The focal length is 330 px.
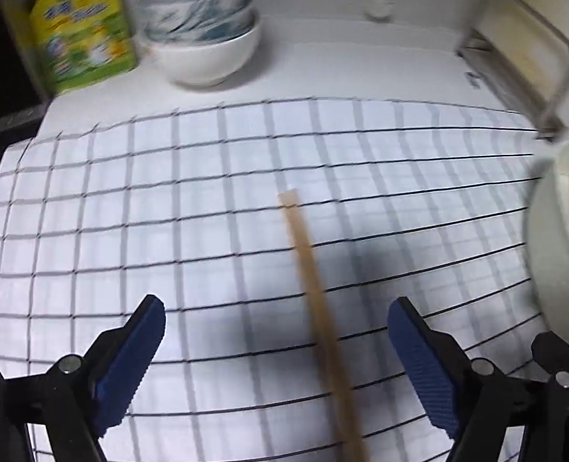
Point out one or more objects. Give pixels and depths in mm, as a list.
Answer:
- steel rack (525,49): 324 mm
- white checked cloth (182,197): 275 mm
- yellow-green pouch (82,23): 287 mm
- basin (546,197): 244 mm

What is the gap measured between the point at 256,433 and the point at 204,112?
0.291m

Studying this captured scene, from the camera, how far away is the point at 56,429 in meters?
0.046

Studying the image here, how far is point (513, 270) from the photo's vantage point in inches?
10.51

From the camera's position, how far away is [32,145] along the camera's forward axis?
10.97 inches

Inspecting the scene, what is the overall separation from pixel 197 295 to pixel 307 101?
8.62 inches

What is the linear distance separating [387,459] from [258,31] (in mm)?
419

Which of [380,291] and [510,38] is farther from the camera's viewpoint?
[510,38]

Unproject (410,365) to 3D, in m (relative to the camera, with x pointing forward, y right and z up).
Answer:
(0.092, 0.040, -0.044)

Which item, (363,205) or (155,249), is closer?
(155,249)

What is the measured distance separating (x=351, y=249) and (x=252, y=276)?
85mm

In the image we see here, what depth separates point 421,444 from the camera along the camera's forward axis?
0.192 metres

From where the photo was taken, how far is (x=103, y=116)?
0.324m

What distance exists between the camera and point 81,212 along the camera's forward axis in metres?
0.259

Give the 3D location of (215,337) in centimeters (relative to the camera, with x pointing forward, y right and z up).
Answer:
(22.3, -4.9, -7.8)

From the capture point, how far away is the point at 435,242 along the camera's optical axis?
10.85 inches

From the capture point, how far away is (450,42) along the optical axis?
44.7cm

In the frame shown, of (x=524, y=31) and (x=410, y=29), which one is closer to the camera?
(x=524, y=31)
